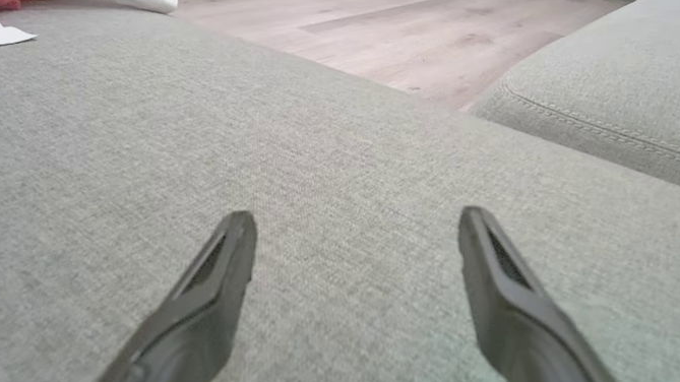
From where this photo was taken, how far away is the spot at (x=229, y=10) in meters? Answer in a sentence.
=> That's 1.848m.
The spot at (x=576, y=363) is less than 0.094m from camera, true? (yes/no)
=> yes
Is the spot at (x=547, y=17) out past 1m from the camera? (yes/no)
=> yes
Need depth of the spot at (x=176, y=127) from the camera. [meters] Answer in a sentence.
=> It's about 0.189m away.
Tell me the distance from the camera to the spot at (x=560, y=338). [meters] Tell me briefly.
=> Close to 0.072m.
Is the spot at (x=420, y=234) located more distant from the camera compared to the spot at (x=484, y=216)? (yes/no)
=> yes
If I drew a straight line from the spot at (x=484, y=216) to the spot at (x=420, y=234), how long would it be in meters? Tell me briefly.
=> Roughly 0.045m.
